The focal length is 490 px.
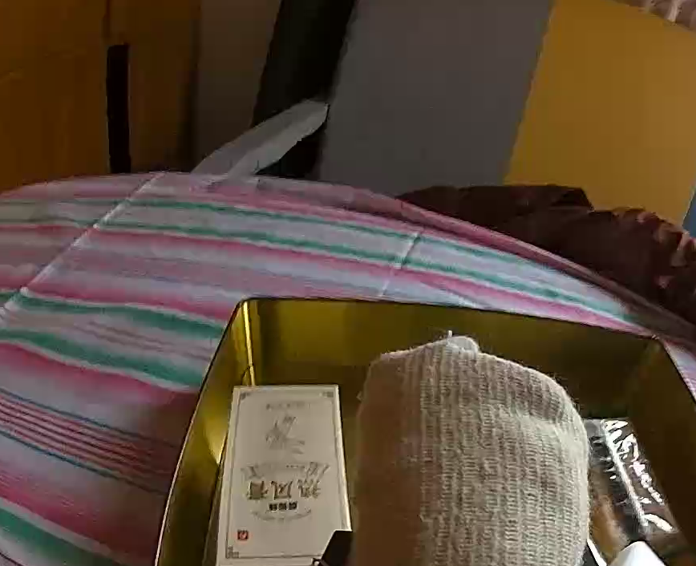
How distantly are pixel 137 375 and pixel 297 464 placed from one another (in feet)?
0.56

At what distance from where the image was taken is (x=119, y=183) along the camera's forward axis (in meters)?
0.58

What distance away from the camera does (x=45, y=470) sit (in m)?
0.24

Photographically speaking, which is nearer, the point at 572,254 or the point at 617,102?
the point at 572,254

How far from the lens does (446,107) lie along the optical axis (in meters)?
0.92

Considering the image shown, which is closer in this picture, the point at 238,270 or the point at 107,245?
the point at 238,270

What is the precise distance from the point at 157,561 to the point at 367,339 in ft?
0.61

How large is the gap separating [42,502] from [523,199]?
61.6cm

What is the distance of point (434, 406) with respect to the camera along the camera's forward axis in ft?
0.30

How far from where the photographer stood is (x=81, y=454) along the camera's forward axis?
0.25 m

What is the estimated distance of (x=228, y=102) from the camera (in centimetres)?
134.0

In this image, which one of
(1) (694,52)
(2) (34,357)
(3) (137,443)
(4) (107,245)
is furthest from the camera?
(1) (694,52)

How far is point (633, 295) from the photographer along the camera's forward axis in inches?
16.55

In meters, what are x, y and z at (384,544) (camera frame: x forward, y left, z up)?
(0.081, -0.005, -0.048)

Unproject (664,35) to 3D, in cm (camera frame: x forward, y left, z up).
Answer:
(75.8, -57.1, 55.1)

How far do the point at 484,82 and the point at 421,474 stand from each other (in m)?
0.94

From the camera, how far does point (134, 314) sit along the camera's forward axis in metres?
0.36

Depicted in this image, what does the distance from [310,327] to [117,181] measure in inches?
17.48

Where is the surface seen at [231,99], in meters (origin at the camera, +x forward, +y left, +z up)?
(1.337, 0.351, 0.539)

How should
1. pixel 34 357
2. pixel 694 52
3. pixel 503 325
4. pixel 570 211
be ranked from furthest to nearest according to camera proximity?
pixel 694 52 > pixel 570 211 > pixel 34 357 > pixel 503 325

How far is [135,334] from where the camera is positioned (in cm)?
34.5

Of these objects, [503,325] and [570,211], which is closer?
[503,325]

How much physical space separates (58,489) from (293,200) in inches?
14.89
